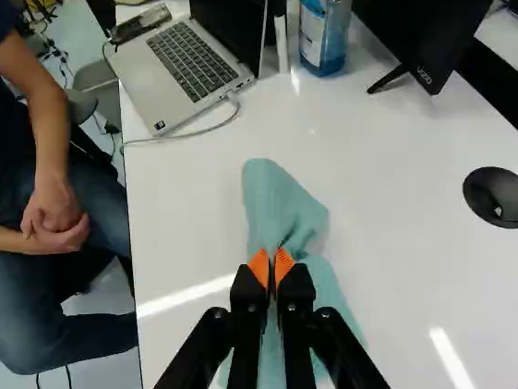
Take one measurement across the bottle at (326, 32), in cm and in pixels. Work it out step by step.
Actual size: about 8.0 cm
Edge pixels: (299, 31), (347, 33)
Apparent size = sqrt((347 - 299)^2 + (33 - 31)^2) = 48 px
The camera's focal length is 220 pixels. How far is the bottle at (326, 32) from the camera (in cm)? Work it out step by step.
Distance = focal length * actual size / apparent size = 220 * 8.0 / 48 = 36.7 cm
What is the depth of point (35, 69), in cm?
49.5
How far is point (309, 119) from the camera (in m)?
0.374
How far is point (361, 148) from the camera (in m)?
0.338
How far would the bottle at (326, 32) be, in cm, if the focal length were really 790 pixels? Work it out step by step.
Distance = focal length * actual size / apparent size = 790 * 8.0 / 48 = 131.7 cm
